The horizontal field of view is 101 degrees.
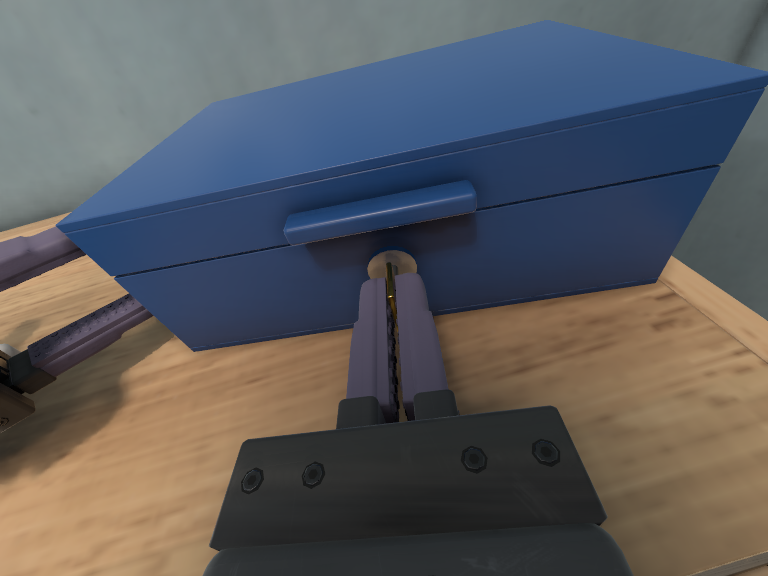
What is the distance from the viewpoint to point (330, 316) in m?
0.166

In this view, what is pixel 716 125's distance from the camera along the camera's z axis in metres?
0.104

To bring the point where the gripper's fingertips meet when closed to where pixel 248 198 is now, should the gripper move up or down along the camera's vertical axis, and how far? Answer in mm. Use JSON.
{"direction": "up", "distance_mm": 35}

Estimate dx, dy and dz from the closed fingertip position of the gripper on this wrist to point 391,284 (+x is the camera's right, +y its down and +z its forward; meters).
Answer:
(-0.001, -0.003, -0.012)

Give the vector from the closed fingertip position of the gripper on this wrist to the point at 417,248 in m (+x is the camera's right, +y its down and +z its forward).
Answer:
(0.010, -0.018, 0.006)

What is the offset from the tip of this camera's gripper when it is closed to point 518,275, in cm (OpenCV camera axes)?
(5.9, -0.7, 1.9)

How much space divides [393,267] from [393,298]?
0.026 metres

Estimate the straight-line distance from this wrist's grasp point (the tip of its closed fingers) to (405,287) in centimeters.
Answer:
1.5

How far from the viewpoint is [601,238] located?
0.135 meters

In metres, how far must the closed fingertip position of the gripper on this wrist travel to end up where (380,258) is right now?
0.016

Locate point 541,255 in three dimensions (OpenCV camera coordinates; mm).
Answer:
(70, -14, 141)

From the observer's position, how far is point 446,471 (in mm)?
59

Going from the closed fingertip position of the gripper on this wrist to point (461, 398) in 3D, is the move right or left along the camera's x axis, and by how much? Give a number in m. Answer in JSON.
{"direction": "right", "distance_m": 0.029}

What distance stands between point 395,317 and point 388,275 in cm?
1.6

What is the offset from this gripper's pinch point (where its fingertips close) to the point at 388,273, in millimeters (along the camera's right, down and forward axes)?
(-2, -7, -8)

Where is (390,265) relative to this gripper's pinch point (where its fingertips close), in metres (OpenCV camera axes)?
(-0.001, -0.010, -0.005)

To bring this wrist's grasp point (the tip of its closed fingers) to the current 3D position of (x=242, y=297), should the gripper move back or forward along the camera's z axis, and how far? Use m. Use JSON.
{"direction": "forward", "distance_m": 0.024}

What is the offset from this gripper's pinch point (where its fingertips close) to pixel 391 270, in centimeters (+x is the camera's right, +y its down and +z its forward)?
(-0.1, -0.8, -0.6)

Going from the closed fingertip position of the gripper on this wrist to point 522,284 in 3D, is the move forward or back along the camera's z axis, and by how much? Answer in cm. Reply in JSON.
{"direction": "forward", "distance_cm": 2.3}
